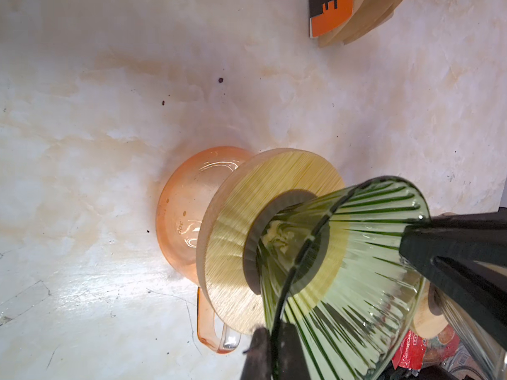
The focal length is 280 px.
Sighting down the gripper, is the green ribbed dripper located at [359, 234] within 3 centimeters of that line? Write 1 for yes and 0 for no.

0

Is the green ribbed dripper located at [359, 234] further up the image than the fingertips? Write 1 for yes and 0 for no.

1

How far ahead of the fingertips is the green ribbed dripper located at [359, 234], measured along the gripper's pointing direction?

0.063 meters

